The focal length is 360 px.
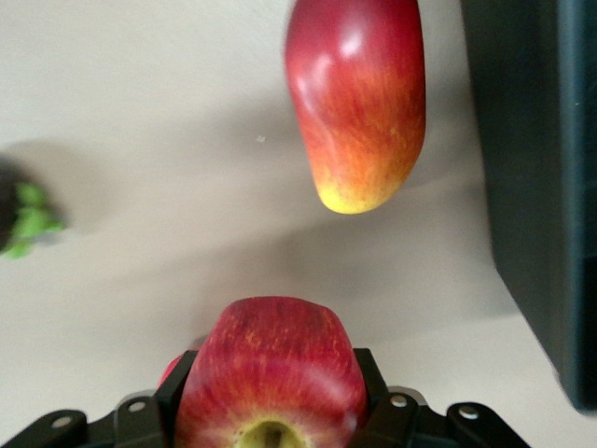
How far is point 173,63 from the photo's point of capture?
0.198 m

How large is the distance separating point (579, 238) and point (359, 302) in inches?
6.24

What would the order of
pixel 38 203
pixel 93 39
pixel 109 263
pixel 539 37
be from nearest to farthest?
pixel 539 37 → pixel 93 39 → pixel 38 203 → pixel 109 263

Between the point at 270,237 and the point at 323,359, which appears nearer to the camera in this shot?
the point at 323,359

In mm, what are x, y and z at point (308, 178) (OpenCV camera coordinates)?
(4, -31, 226)

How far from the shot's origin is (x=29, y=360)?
0.310 m

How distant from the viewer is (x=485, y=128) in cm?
19.7

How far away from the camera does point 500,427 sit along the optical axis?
96 mm

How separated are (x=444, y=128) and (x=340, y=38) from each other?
9.7 cm

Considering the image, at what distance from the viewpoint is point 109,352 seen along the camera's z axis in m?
0.301

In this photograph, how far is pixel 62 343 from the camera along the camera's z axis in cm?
29.9

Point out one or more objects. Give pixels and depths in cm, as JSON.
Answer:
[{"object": "mango", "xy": [360, 104], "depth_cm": 15.3}, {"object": "red-yellow apple", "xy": [270, 373], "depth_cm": 11.3}]

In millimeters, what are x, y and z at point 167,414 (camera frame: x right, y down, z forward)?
(-44, 62, 119)

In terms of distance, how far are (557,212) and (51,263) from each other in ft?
1.013

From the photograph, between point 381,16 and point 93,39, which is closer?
point 381,16

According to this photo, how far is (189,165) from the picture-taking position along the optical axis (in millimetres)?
225

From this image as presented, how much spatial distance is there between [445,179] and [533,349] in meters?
0.166

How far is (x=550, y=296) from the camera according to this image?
0.519ft
